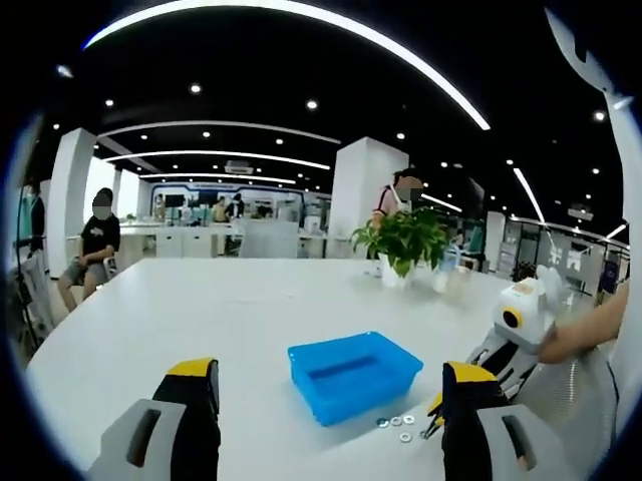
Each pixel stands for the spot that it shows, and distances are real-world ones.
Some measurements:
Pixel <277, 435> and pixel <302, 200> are 5025 mm apart.
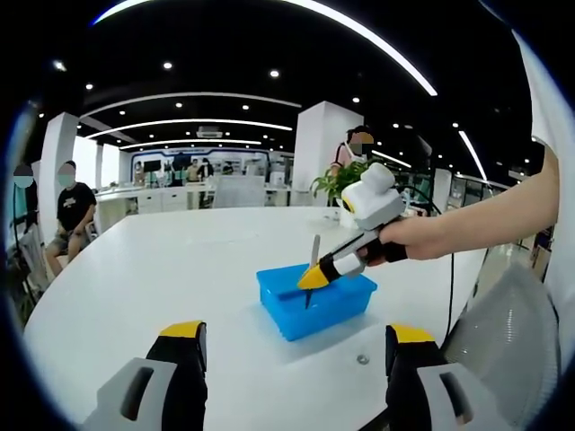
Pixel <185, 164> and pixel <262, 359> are 5440 mm apart.
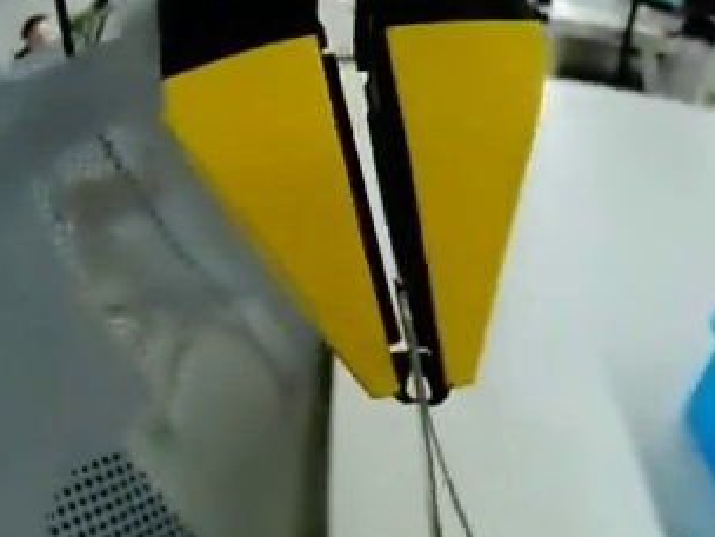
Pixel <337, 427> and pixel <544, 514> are 85 mm apart.
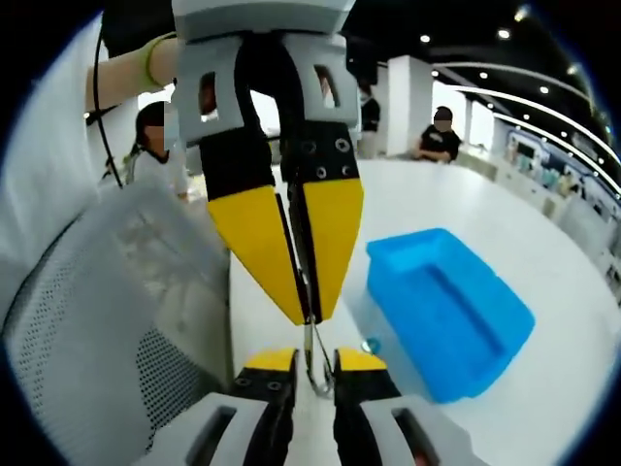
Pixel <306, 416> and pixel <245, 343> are 86 mm apart.
